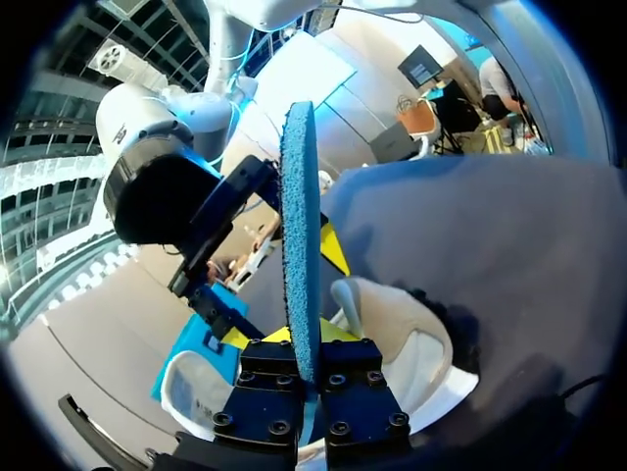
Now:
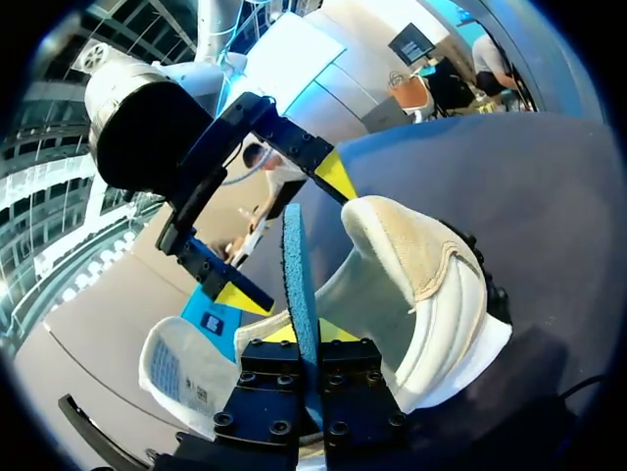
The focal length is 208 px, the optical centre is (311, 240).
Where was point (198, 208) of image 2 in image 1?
[206, 257]
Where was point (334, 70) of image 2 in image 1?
[344, 92]
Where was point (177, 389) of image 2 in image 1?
[189, 409]
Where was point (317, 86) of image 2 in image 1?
[327, 108]
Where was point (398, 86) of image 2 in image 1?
[406, 111]
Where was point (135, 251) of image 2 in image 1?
[140, 260]
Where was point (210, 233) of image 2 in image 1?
hidden
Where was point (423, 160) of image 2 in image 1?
[422, 202]
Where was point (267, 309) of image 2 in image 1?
hidden
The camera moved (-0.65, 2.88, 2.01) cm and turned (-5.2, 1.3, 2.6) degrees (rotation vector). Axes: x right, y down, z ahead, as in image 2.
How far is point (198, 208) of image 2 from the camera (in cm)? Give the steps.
In image 1: (206, 257)
Lens distortion: too large to triangulate
Depth ≈ 13.1 cm
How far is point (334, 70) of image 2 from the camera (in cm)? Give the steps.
In image 1: (344, 92)
Lens distortion: too large to triangulate
Depth ≈ 143.9 cm
